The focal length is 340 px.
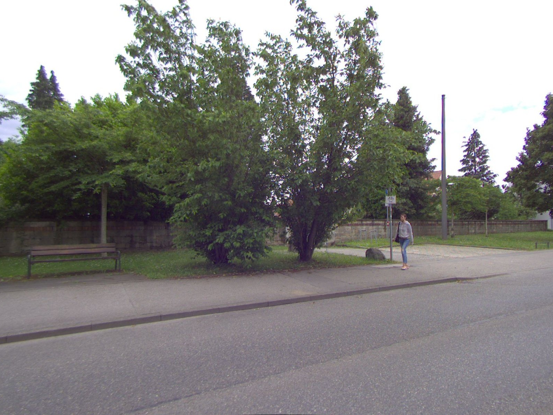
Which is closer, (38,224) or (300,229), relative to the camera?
(300,229)

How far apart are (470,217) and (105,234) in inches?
1168

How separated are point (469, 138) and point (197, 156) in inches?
1303

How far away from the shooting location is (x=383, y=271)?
976cm

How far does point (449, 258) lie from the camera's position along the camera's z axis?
13267mm

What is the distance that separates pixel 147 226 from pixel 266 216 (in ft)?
26.5

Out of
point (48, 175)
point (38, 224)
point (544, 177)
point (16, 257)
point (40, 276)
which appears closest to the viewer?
point (40, 276)

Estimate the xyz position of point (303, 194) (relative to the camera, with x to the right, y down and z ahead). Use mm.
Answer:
(794, -376, 9953)

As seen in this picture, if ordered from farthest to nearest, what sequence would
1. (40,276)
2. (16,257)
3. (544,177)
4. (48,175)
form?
(544,177) → (48,175) → (16,257) → (40,276)

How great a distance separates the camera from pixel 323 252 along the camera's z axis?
1403cm

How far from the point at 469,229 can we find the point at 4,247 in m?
32.8

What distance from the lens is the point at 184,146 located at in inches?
372

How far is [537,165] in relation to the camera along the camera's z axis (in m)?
25.5

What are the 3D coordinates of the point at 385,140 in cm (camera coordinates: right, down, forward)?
(353, -209, 1100)

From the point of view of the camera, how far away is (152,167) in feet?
34.3

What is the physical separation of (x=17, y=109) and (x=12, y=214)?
176 inches

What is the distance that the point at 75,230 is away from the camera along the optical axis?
13.7 metres

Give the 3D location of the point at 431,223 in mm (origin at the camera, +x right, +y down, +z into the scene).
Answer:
(12446, 1240, 27172)

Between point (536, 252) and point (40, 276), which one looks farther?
point (536, 252)

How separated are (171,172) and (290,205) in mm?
3604

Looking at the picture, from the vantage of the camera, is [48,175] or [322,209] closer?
[322,209]

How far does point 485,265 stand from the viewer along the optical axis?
1163 cm

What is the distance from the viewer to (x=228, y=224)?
964cm
